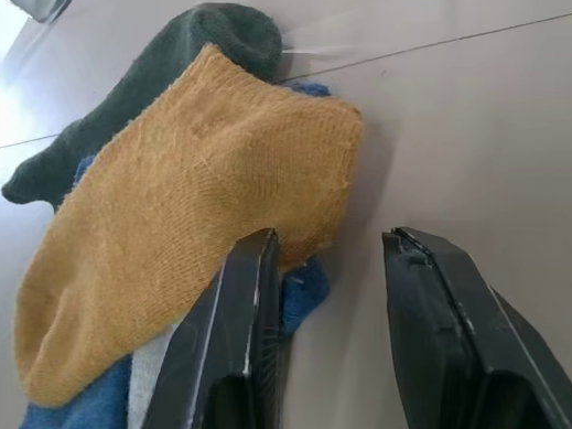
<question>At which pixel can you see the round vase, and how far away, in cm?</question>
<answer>Not in frame</answer>
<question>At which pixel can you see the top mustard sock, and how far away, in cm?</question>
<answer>(181, 225), 11 centimetres</answer>
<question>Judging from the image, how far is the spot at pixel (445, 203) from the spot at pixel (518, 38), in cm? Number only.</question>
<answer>5</answer>
